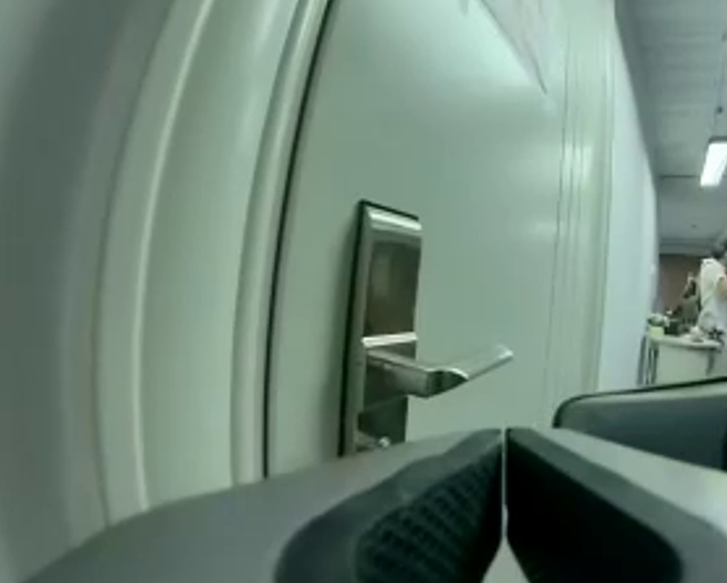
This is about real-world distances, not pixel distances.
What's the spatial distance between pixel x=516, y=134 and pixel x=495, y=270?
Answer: I get 196 millimeters.
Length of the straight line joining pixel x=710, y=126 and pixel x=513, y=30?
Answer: That's roughly 3298 millimeters.
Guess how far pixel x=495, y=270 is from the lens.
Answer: Pixel x=495, y=270 sits about 470 millimeters away.
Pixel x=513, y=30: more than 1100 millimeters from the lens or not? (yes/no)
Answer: No.
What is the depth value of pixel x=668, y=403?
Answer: About 81 millimeters.
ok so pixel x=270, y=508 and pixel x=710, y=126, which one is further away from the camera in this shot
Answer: Pixel x=710, y=126, it's more distant.
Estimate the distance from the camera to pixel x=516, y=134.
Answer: It's about 483 millimeters away.
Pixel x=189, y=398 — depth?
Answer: Looks like 199 millimeters.
